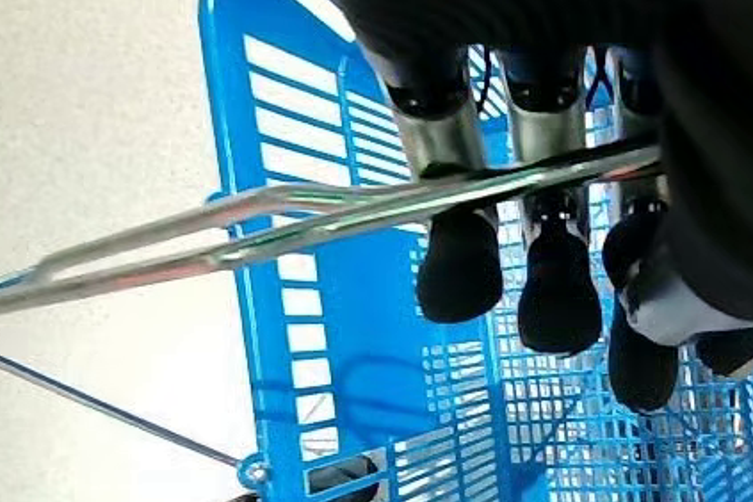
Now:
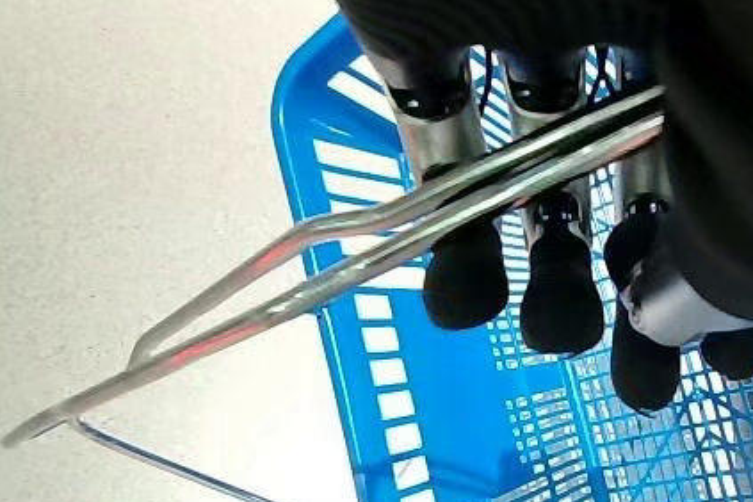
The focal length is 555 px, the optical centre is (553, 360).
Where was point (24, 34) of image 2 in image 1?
out of view
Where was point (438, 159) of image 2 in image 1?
on the gripper
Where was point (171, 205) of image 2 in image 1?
out of view
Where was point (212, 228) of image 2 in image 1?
out of view
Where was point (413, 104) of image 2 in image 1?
on the gripper
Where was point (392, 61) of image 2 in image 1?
on the gripper
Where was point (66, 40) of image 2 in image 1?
out of view
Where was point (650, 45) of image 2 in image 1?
on the gripper
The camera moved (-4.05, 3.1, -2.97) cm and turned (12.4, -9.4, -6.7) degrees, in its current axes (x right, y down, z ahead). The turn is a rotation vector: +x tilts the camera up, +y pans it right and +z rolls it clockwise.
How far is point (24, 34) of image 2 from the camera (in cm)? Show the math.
In image 1: out of view, so can't triangulate
Depth ≈ 76.6 cm
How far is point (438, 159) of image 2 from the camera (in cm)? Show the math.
In image 1: it moves with the camera, so can't triangulate
Depth ≈ 12.3 cm
